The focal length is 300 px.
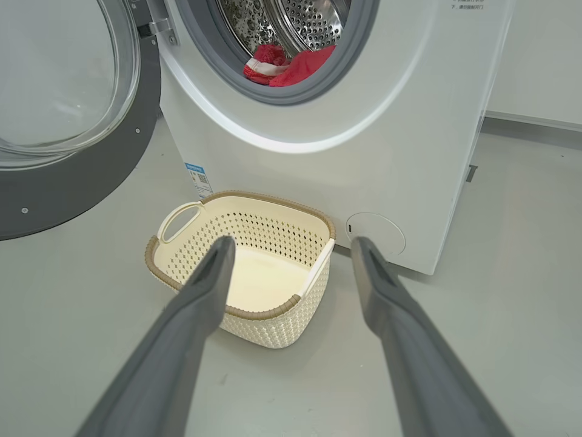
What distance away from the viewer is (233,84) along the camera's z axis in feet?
1.692

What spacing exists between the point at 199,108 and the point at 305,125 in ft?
0.704

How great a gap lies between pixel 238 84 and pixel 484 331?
0.558 m

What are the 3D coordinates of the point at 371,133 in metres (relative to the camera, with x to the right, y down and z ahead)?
(0.112, -0.117, 0.426)

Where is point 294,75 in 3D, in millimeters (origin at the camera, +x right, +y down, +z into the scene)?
(4, -232, 500)

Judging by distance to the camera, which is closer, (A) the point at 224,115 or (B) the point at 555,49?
(A) the point at 224,115

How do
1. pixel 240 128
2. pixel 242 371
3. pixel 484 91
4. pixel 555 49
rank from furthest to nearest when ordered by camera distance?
pixel 555 49
pixel 240 128
pixel 242 371
pixel 484 91

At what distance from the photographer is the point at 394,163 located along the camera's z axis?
0.436m

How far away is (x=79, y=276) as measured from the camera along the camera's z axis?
651mm

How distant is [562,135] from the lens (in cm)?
83.1

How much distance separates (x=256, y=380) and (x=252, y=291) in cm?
16.6

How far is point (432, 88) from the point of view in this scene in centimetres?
36.2

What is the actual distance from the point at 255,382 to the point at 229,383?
0.040 m

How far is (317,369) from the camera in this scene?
1.401 feet

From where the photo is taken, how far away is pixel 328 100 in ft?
1.463

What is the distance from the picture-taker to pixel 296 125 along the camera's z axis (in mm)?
497

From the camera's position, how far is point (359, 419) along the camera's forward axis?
0.368 metres

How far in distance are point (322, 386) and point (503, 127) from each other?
3.000 feet

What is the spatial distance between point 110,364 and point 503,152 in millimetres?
1042

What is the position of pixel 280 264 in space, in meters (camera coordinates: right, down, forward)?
(-0.021, 0.094, 0.596)

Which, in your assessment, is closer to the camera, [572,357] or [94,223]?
[572,357]

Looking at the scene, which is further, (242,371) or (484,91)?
(242,371)

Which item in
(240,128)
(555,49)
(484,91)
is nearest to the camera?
(484,91)
